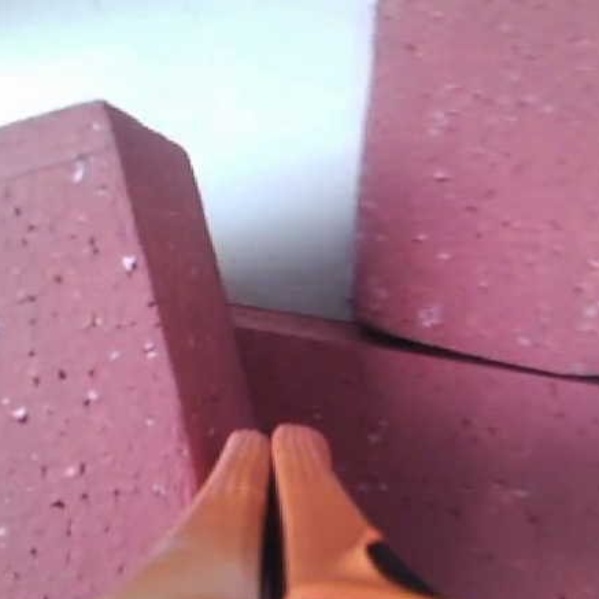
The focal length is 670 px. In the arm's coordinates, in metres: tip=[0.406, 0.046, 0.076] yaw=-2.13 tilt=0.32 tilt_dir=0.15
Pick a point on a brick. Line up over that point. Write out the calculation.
Brick: at (34, 421)
Spot straight below the gripper: (312, 409)
Error right in the picture ≈ -0.043 m
Error up in the picture ≈ 0.010 m
Picture right, in the arm's axes = (cos(yaw), sin(yaw)) = (cos(-2.13), sin(-2.13)) = (-0.531, -0.848)
Picture up, in the arm's axes = (-sin(yaw), cos(yaw)) = (0.848, -0.531)
Move = error right × picture right + error up × picture up = -0.043 × (-0.531, -0.848) + 0.010 × (0.848, -0.531) = (0.031, 0.031) m
New position = tip + move = (0.406, 0.046) + (0.031, 0.031) = (0.437, 0.077) m
Length of the move = √(0.031² + 0.031²) = 0.044 m
Lined up before moving (within 0.02 m)? 0.044 ≥ 0.02, so no
